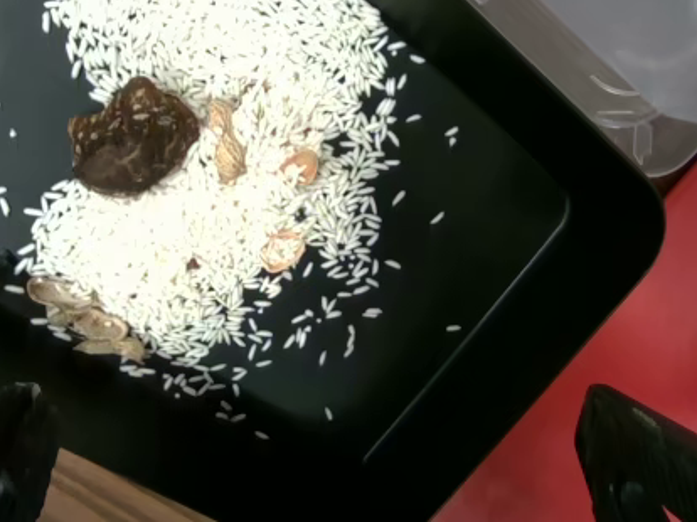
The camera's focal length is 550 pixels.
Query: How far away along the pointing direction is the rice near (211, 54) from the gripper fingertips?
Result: 12.1 centimetres
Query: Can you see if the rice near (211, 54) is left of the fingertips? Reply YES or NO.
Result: YES
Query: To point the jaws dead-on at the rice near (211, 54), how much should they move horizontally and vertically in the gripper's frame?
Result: 3.6 centimetres left, 4.1 centimetres up
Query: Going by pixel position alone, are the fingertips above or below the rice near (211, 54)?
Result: below
